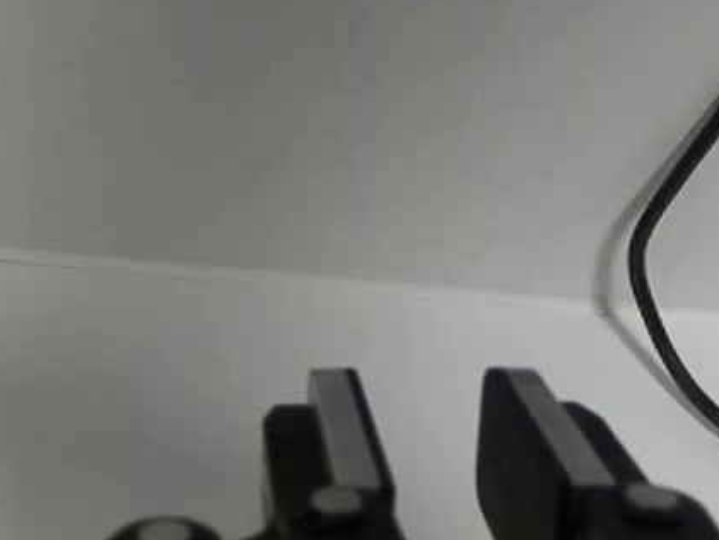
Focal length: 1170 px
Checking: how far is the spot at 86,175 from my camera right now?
approx. 47 centimeters
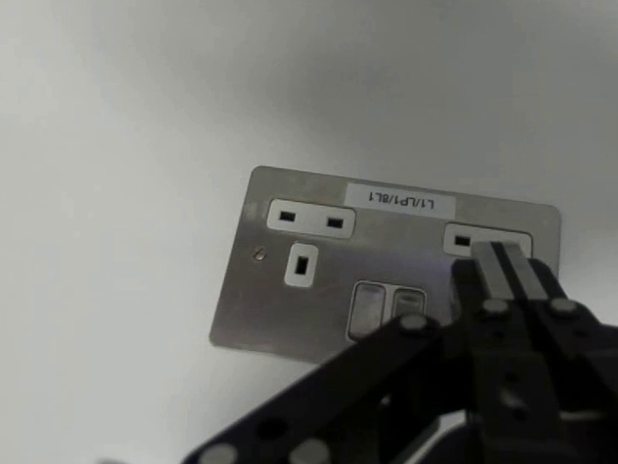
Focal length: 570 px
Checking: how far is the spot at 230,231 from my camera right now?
approx. 27 centimeters
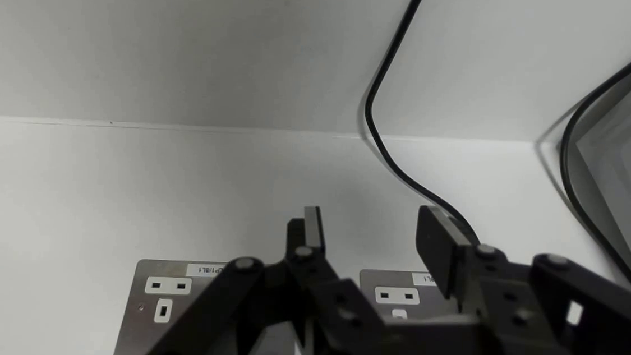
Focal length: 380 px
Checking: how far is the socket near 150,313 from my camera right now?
approx. 32 centimeters
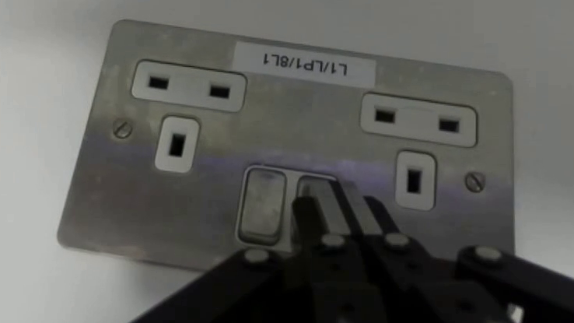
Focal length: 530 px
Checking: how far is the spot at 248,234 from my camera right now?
approx. 17 centimeters
